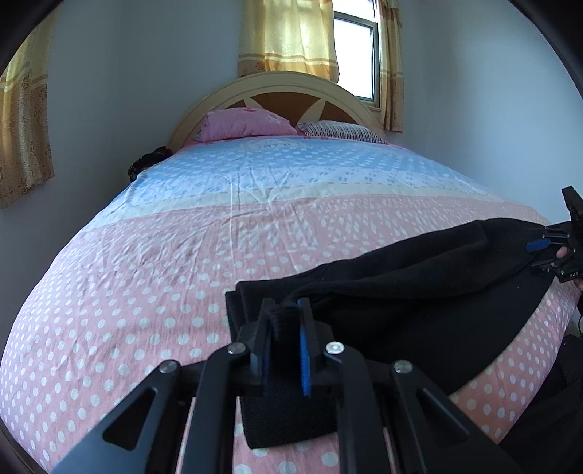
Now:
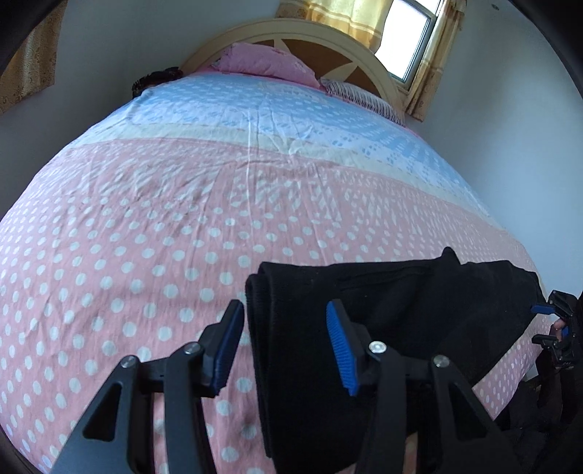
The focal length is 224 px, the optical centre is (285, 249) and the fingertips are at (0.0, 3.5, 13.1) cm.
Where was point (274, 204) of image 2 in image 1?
[254, 246]
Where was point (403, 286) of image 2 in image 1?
[374, 277]
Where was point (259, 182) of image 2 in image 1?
[241, 231]
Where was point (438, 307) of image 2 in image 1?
[422, 290]
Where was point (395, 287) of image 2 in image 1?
[365, 279]
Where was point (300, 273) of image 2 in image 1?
[267, 284]
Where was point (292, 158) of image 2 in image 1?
[271, 204]
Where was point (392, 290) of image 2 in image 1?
[362, 282]
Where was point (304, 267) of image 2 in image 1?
[272, 280]
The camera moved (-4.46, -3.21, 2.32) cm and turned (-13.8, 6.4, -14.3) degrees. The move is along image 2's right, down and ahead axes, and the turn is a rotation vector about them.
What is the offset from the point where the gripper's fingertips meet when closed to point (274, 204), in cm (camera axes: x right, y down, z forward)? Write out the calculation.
In image 1: (254, 246)
Lens distortion: small
Corrected for the turn = (254, 246) rotated by (13.8, -6.4, 14.3) degrees = (235, 179)
Shift in x = 235 − 274 = -39 px
Pixels from centre = 235 − 285 = -50 px
Depth = (focal length × move right − pixels from centre × move ahead) ÷ shift = (224 × (-4.46) − (-50) × 2.32) ÷ (-39) = (-999.04 − (-116)) ÷ (-39) = -883.04 ÷ (-39) = 22.6 cm
Right of the camera = (x − centre x) × depth ÷ focal length = (274 − 285) × 22.6 ÷ 224 = -1.1 cm
Down from the camera = (y − centre y) × depth ÷ focal length = (204 − 249) × 22.6 ÷ 224 = -4.5 cm
Offset = (right, down, depth) − fingertips = (-1.1, -4.5, 22.6) − (0.0, 3.5, 13.1) = (-1.1, -8.0, 9.5) cm
Is that point where the fingertips would close? no
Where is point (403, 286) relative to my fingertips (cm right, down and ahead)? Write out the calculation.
In image 1: (374, 277)
Lens distortion: too large to triangulate
Estimated depth ≈ 16.5 cm
Right of the camera ≈ 9.8 cm
Down from the camera ≈ 3.1 cm
Offset = (right, down, depth) − fingertips = (9.8, 3.1, 16.5) − (0.0, 3.5, 13.1) = (9.8, -0.4, 3.4) cm
Is that point where the fingertips would close? no
